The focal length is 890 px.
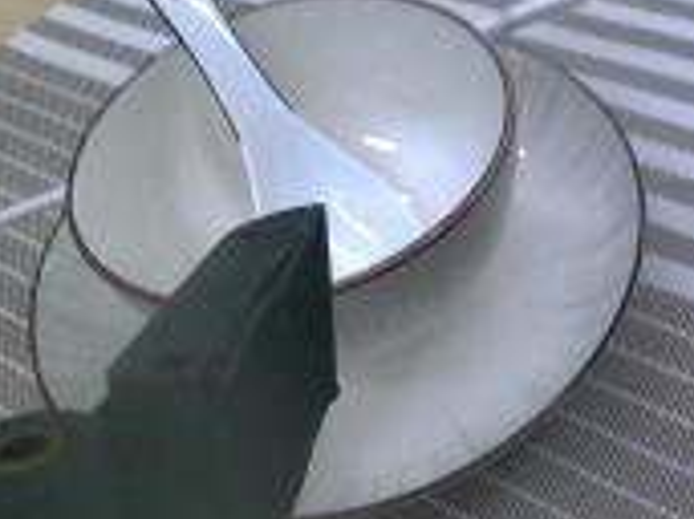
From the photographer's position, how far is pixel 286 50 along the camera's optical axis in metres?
0.271

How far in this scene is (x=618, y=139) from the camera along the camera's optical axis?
0.834ft

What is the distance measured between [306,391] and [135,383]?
0.082ft

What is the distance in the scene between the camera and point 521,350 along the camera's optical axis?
0.250 meters

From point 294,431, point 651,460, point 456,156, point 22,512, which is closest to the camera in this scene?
point 22,512

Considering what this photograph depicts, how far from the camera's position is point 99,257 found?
0.722ft

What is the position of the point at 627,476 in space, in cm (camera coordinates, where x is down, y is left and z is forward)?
(5.7, -7.4, 22.6)

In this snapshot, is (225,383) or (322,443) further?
(322,443)

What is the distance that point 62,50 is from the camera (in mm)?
417

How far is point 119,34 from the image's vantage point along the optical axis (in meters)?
0.415

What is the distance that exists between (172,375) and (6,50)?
0.396m

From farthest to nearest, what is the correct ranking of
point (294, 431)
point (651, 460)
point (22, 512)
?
point (651, 460) > point (294, 431) > point (22, 512)

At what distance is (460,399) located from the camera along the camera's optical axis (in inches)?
9.68

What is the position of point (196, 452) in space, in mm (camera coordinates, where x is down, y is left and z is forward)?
(15, 11, 73)

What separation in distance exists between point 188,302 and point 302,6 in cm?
20.0

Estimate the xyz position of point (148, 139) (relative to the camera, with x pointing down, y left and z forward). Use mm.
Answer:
(-35, 55, 265)

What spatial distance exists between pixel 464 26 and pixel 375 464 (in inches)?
4.70

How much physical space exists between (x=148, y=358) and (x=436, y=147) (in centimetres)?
18.9

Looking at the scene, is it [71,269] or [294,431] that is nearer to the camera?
[294,431]

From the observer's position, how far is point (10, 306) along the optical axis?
324mm

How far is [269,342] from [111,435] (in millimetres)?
16

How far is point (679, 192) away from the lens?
27.6 cm

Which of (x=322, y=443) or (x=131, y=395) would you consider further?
(x=322, y=443)
